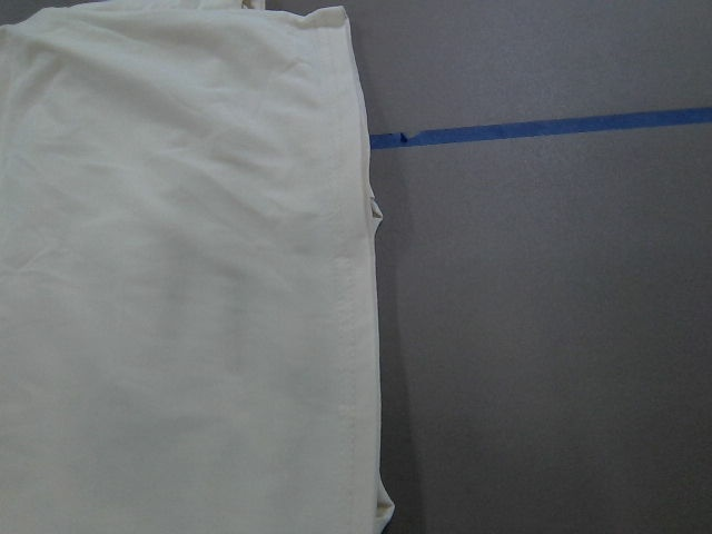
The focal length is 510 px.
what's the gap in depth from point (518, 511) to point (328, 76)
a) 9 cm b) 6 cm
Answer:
a
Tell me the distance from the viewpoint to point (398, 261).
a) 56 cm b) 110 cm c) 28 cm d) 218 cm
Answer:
c
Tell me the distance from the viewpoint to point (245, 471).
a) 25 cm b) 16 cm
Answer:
a
